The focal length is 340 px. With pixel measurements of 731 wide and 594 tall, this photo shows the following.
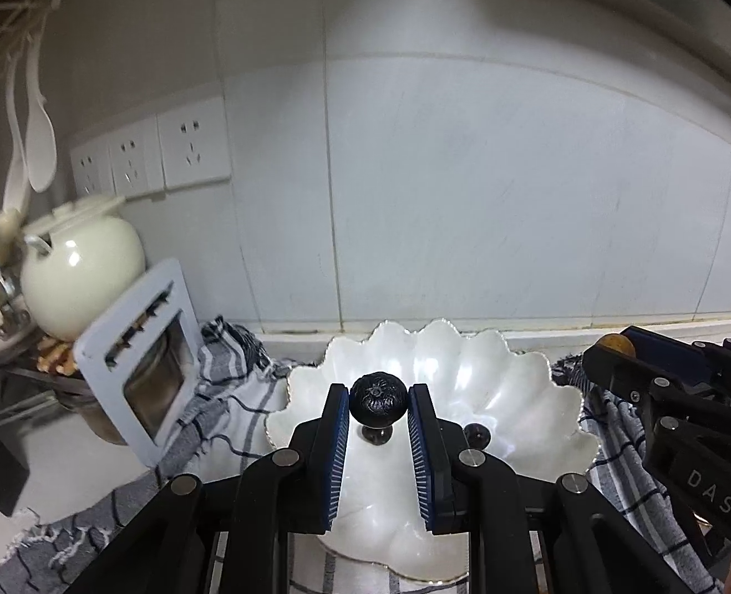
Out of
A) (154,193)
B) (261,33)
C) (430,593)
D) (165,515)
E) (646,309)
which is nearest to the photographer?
(165,515)

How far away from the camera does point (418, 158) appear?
0.317 metres

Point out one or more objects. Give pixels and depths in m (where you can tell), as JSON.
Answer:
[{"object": "cream teapot", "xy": [80, 268]}, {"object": "small black round fruit", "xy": [379, 399], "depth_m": 0.118}, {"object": "white scalloped bowl", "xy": [521, 401], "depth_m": 0.324}, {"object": "pale blue rack", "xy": [141, 368]}]

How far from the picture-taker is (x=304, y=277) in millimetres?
389

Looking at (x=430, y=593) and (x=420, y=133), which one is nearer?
(x=430, y=593)

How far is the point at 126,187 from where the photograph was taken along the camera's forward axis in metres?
0.330

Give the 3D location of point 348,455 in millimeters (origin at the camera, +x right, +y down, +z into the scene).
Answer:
(-17, 149, 297)

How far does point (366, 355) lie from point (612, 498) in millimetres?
302

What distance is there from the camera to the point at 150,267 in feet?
1.273

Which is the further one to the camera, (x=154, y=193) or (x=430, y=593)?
(x=154, y=193)

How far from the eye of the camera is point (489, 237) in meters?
0.353

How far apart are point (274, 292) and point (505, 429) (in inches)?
11.99

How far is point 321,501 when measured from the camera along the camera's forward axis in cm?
6.9

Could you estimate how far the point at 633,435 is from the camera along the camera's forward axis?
0.782ft

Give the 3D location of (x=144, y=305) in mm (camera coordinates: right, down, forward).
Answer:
(-219, 7, 287)

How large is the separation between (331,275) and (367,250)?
51 mm

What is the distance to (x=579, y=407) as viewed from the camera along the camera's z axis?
0.847 feet

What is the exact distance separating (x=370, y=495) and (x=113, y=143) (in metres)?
0.481
